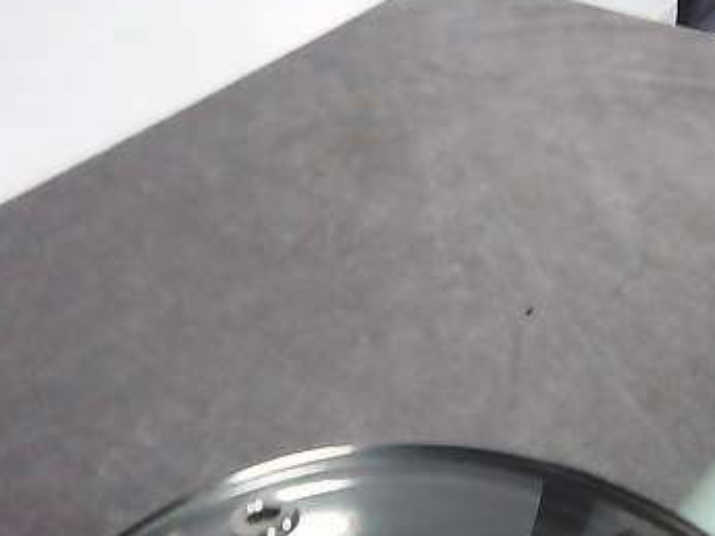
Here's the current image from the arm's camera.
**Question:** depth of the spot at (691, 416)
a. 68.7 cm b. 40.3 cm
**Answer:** b

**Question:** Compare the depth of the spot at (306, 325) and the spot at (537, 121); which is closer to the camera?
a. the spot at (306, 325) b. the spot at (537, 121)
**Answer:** a

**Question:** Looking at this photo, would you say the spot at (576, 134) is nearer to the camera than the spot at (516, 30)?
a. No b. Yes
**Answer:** b

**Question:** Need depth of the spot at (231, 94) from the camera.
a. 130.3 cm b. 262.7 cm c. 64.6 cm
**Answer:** c

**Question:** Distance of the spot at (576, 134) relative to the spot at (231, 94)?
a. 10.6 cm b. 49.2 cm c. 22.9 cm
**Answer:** c

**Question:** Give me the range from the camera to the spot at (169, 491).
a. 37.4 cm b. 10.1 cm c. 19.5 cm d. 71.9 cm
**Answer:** a

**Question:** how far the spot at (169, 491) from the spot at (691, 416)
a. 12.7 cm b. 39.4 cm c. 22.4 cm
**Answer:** c

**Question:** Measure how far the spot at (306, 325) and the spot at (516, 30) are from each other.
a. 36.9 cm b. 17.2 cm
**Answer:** a

